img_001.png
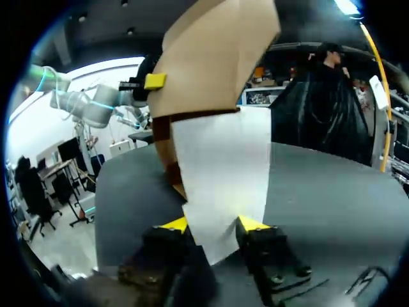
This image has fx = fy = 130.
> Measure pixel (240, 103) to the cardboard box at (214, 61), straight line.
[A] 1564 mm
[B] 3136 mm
[B] 3136 mm
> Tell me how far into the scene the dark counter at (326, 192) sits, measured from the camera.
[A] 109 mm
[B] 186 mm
[B] 186 mm
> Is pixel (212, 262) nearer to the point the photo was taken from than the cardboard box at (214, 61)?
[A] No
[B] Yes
[A] No
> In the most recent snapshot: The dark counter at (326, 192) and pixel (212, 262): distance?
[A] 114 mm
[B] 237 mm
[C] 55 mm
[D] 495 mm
[B] 237 mm
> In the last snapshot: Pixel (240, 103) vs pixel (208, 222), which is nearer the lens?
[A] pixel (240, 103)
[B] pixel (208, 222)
[B] pixel (208, 222)
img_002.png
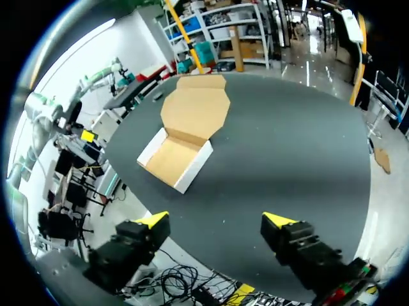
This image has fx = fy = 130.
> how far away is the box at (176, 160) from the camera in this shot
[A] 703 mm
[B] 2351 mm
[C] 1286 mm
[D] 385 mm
[D] 385 mm
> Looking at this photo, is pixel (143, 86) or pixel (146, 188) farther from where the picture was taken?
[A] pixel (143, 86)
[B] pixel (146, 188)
[A] pixel (143, 86)
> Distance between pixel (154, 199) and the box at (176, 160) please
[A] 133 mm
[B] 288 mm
[A] 133 mm
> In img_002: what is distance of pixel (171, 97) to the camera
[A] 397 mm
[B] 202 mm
[A] 397 mm
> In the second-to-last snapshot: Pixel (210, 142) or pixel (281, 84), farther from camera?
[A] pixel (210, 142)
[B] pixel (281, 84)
[B] pixel (281, 84)
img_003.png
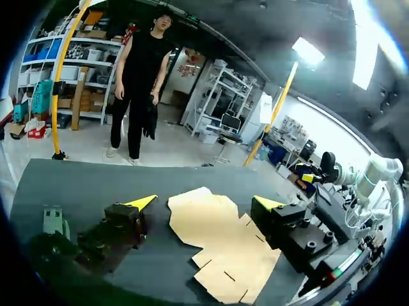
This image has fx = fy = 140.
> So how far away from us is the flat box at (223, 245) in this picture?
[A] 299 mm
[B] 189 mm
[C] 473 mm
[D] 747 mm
[A] 299 mm
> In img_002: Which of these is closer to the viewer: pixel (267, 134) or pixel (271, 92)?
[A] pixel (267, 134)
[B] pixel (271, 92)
[A] pixel (267, 134)
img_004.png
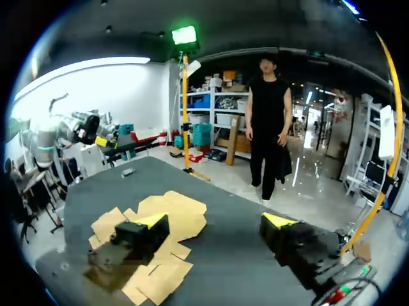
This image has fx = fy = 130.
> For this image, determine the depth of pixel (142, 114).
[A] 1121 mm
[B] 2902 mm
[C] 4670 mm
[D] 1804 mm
[B] 2902 mm
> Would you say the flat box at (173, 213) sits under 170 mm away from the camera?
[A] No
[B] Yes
[A] No
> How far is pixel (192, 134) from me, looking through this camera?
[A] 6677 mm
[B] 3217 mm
[B] 3217 mm
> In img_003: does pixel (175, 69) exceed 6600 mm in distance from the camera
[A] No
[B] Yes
[A] No
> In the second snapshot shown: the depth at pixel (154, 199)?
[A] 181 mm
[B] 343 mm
[B] 343 mm
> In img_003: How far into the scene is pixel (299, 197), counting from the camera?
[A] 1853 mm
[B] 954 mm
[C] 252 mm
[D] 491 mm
[A] 1853 mm
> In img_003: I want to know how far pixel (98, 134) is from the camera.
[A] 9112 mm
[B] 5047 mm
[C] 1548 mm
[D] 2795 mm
[C] 1548 mm
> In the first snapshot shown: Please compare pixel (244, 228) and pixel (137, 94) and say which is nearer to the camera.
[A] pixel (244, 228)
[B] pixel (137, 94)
[A] pixel (244, 228)
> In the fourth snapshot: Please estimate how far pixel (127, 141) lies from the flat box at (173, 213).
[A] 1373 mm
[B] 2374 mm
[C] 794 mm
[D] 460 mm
[A] 1373 mm
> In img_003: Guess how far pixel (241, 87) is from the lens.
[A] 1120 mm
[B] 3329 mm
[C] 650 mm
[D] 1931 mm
[B] 3329 mm
